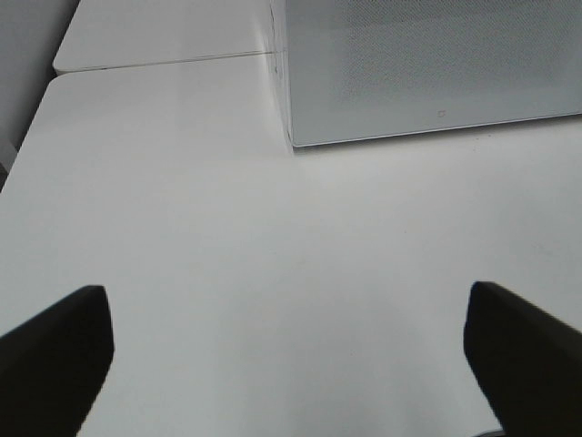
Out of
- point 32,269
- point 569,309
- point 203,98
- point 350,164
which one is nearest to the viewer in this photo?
point 569,309

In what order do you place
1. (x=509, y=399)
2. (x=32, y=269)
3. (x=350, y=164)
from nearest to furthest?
(x=509, y=399)
(x=32, y=269)
(x=350, y=164)

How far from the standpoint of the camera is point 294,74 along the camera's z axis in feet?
1.454

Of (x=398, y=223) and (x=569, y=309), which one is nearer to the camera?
(x=569, y=309)

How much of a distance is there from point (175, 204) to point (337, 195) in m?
0.177

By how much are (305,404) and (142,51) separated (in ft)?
1.909

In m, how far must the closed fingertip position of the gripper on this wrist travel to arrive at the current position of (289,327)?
0.277

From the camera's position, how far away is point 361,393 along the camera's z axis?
347 mm

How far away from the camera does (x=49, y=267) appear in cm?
44.2

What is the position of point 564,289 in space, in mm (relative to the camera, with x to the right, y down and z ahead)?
(241, 79, 397)

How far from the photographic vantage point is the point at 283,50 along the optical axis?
44.6 cm

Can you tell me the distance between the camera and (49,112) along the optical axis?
2.010 feet

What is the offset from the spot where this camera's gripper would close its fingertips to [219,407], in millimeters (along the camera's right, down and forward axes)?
(-53, 128, 225)

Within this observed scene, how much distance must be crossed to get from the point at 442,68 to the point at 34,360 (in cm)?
46.2

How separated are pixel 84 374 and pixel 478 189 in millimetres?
450

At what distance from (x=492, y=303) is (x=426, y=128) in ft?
1.456

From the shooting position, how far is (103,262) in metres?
0.442

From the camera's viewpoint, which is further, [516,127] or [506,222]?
[516,127]

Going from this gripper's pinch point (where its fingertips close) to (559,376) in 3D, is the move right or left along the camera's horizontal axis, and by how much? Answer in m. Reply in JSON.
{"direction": "right", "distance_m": 0.051}

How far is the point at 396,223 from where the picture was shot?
0.454 meters

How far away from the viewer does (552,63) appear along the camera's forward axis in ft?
1.565

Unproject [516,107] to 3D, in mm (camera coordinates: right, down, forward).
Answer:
(259, -104, 517)

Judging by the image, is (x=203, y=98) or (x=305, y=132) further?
(x=203, y=98)

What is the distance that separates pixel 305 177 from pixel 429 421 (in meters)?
0.268

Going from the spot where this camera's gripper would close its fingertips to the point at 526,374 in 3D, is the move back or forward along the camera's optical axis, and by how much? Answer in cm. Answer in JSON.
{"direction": "back", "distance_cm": 2.5}

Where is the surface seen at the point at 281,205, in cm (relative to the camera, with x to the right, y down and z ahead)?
(-0.8, 0.7, 47.9)

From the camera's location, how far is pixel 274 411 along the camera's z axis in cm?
34.2
